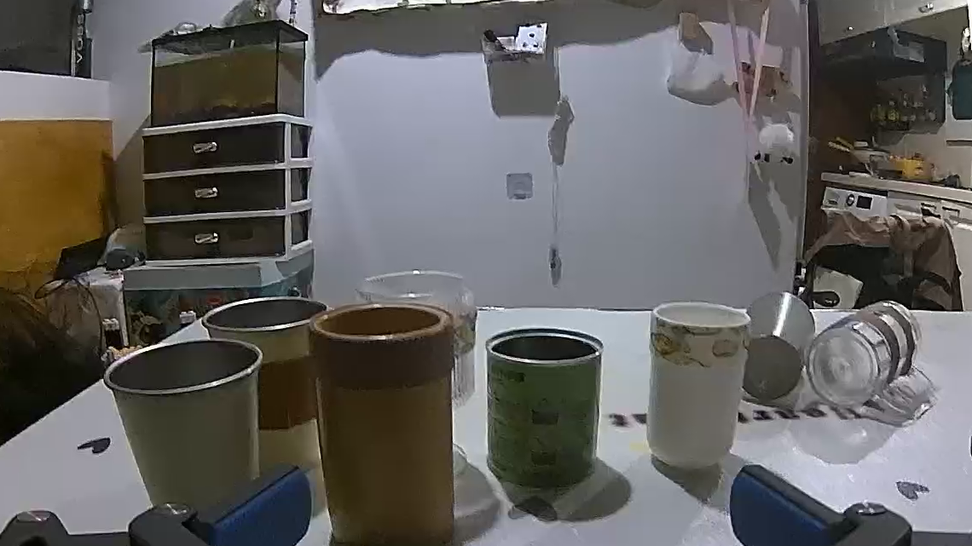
Filling the blank in 'the brown cup @ (x=385, y=424) is to the ___ of the white cup @ (x=697, y=382)', which word makes it false, left or right?
=> Right.
If I'm looking into the lens and want the brown cup @ (x=385, y=424) moved next to the white cup @ (x=697, y=382), do I move it to my left or right?
=> Left.
